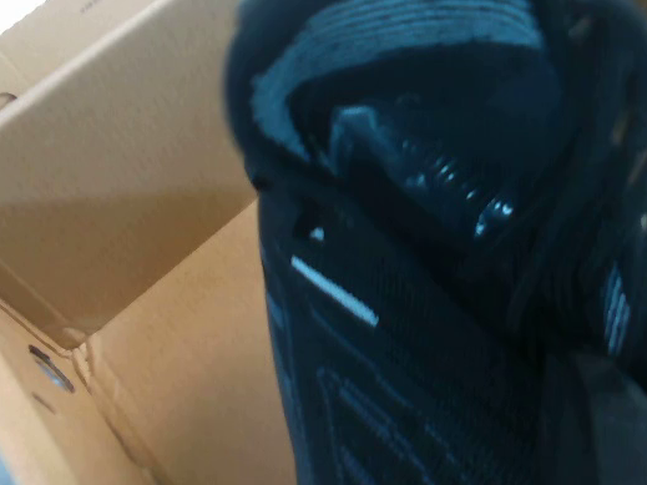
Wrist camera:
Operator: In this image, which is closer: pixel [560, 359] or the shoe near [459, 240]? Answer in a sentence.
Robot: Of the two, pixel [560, 359] and the shoe near [459, 240], the one nearest the camera is pixel [560, 359].
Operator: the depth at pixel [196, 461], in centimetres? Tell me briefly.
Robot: The camera sees pixel [196, 461] at a depth of 33.9 cm.
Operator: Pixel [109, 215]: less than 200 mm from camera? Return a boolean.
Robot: False
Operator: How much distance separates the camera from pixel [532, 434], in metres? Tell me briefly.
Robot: The camera is separated from pixel [532, 434] by 0.119 m.
